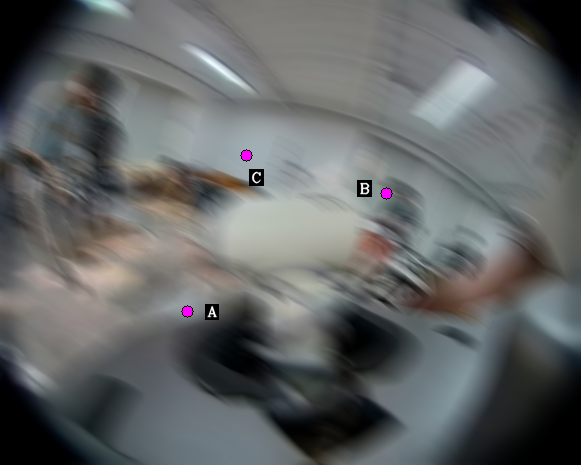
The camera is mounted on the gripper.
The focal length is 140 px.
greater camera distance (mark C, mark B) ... mark C
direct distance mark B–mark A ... 366cm
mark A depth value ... 77cm
